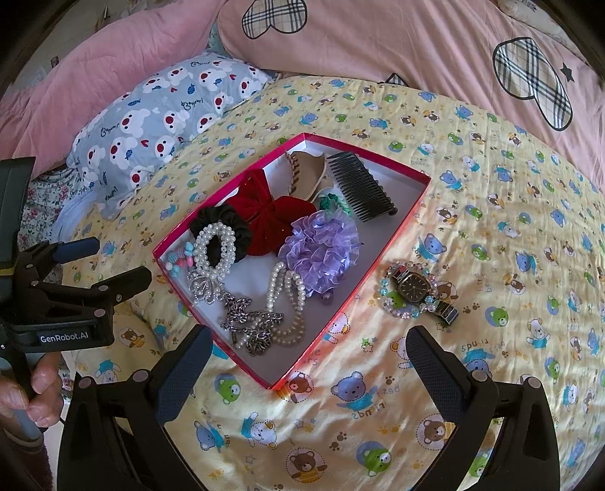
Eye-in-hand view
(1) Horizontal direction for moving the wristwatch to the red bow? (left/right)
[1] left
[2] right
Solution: 1
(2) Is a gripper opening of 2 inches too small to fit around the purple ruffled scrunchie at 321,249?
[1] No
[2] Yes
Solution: 2
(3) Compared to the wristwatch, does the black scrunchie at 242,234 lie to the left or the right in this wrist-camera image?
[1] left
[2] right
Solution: 1
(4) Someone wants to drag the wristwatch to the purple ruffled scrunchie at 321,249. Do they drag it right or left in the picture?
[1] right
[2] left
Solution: 2
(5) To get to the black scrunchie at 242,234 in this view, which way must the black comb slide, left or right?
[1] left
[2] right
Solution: 1
